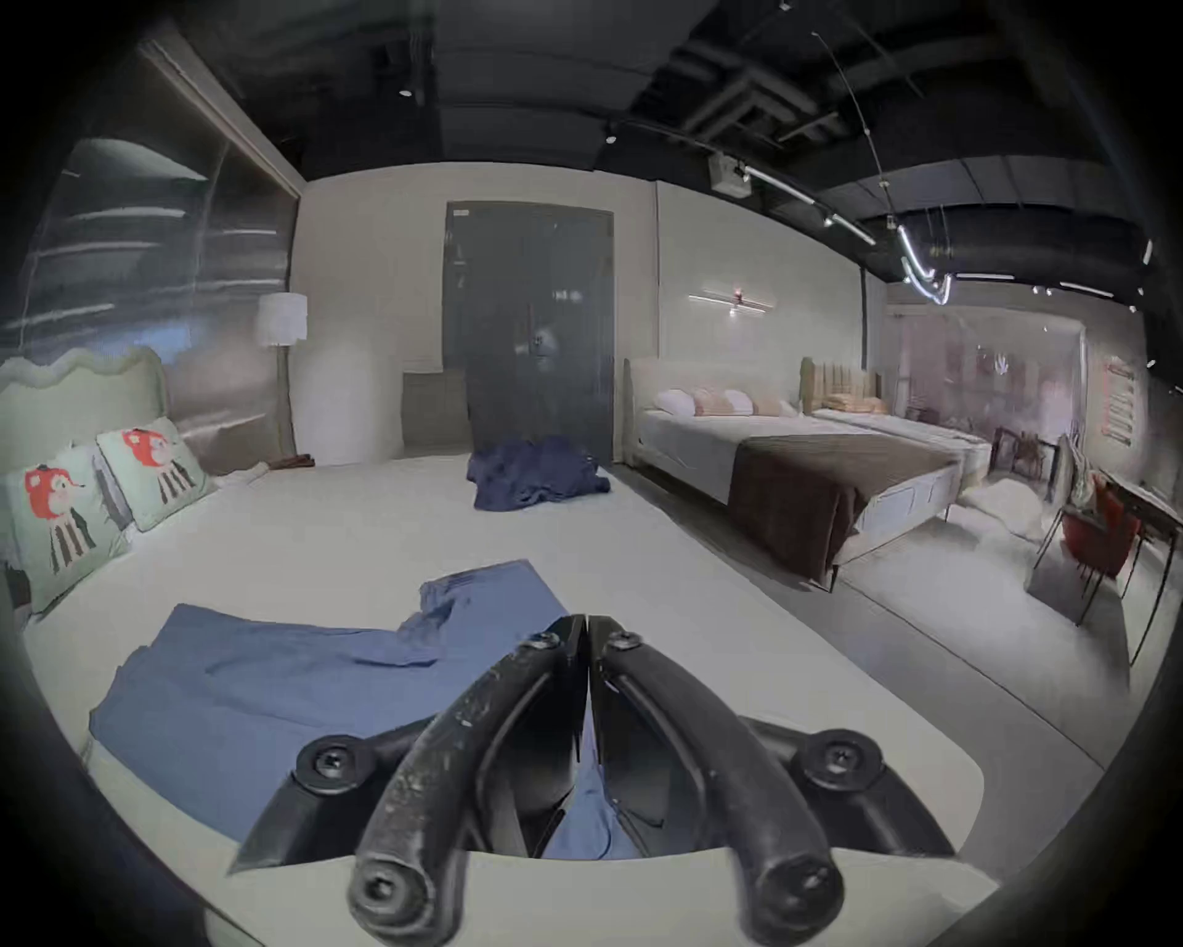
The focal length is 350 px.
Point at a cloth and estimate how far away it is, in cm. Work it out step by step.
Pixel: (515, 475)
Edge pixels: (475, 483), (595, 460)
Span in pixels = √((595 − 475)² + (483 − 460)²) = 122 px
Actual span ≈ 32.5 cm
Depth = focal length × actual span / span in pixels = 350 × 32.5 / 122 = 93.2 cm
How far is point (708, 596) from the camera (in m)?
0.45
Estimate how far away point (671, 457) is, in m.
2.40
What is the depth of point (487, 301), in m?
2.53
